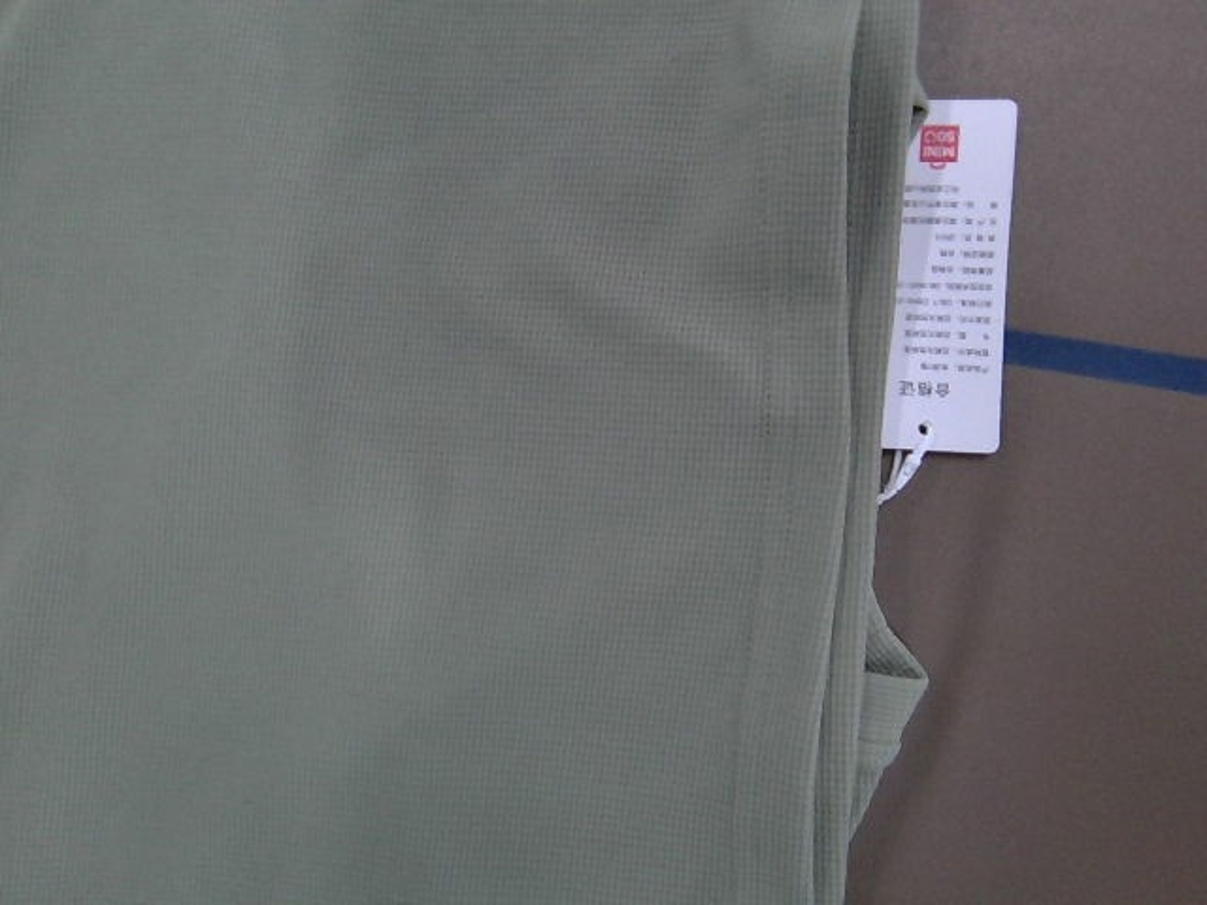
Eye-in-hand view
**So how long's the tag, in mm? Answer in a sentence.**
Physically, the tag is about 100 mm in length.

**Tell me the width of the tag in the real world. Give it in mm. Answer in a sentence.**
Edge to edge, the tag spans 30 mm.

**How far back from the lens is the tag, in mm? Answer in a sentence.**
The camera sees the tag at a depth of 249 mm.

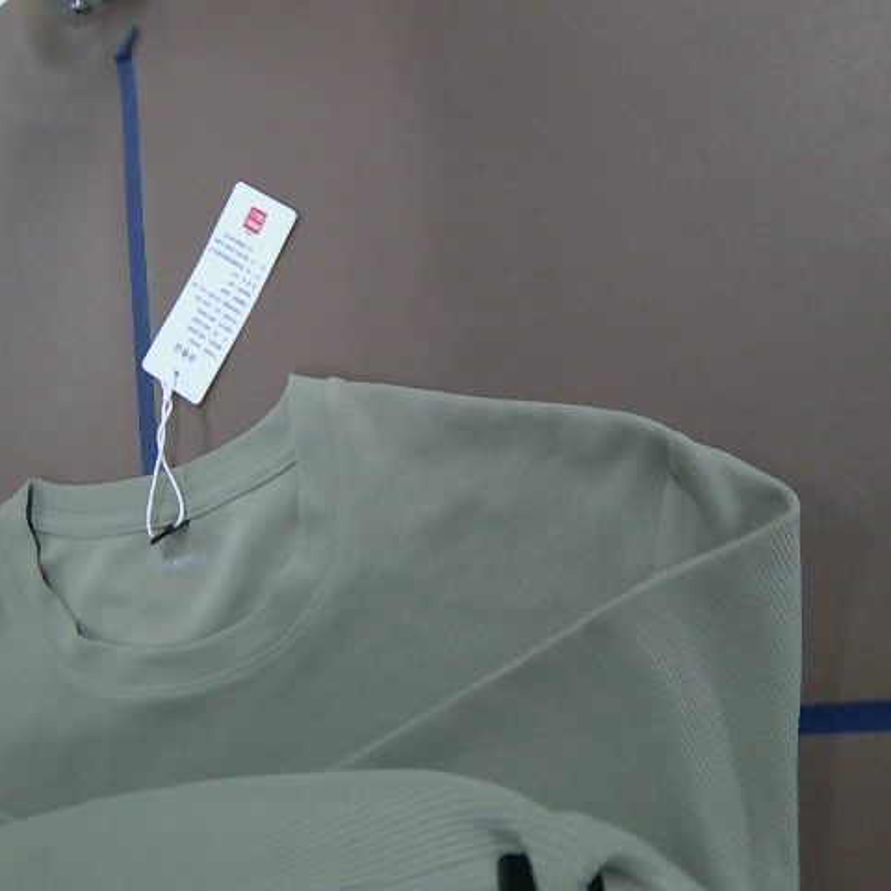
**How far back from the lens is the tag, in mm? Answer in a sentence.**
The camera sees the tag at a depth of 405 mm.

